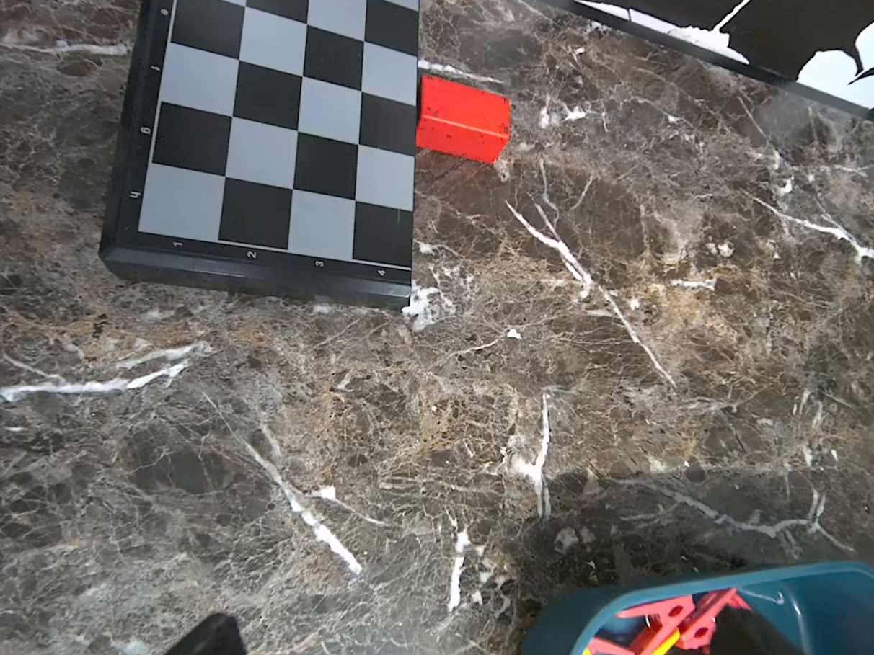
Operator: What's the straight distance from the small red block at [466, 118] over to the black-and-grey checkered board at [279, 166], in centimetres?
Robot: 11.6 cm
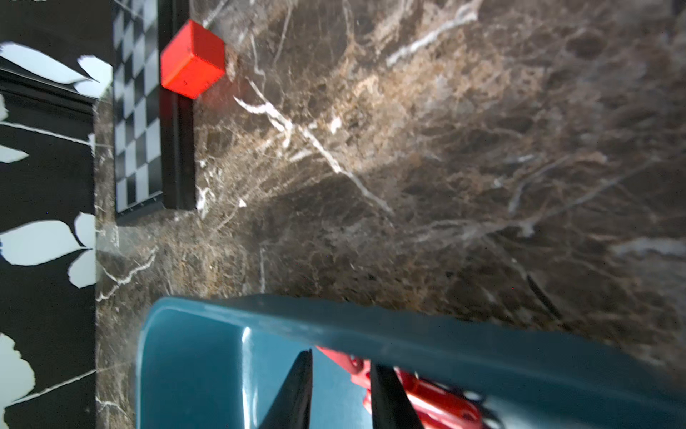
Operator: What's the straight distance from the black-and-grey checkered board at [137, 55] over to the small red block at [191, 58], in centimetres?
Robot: 12.1 cm
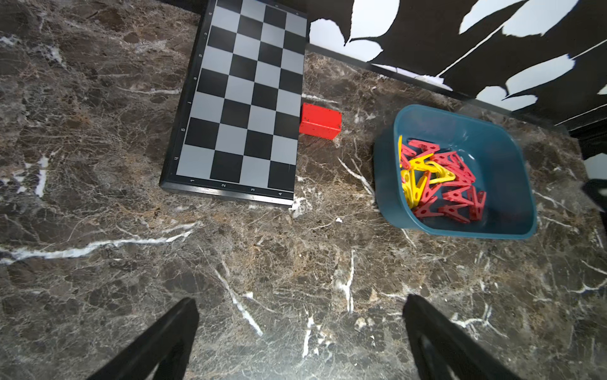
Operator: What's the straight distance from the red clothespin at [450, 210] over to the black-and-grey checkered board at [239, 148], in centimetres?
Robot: 33.9 cm
